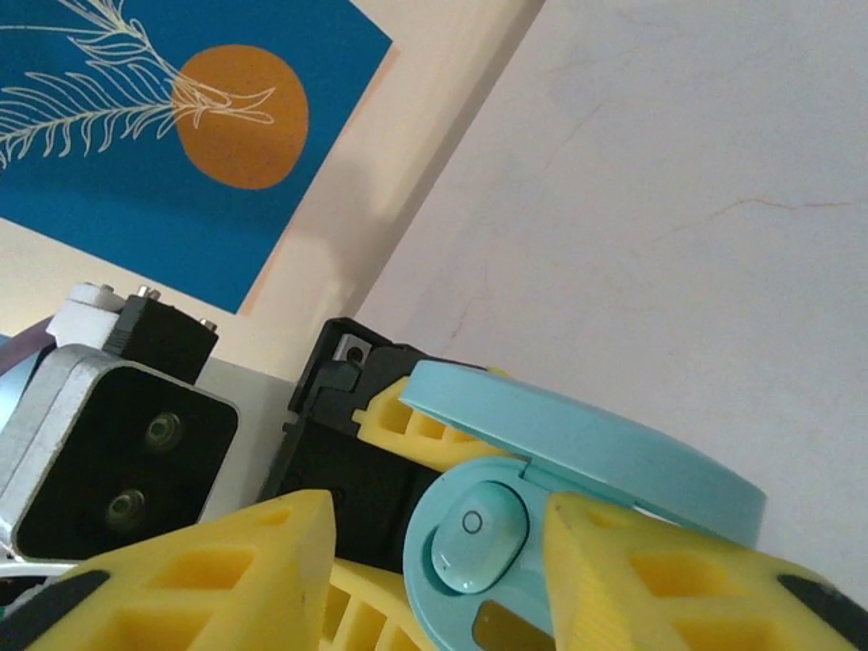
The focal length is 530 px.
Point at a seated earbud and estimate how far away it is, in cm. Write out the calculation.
Position in the image: (476, 536)
Edge pixels: (445, 585), (512, 491)
Span in pixels = sqrt((512 - 445)^2 + (585 - 491)^2) = 115 px
Real span ≈ 2.2 cm
Depth = focal length * real span / span in pixels = 530 * 2.2 / 115 = 10.1 cm
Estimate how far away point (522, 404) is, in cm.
7.6
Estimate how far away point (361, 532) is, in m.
0.15
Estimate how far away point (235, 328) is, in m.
0.72
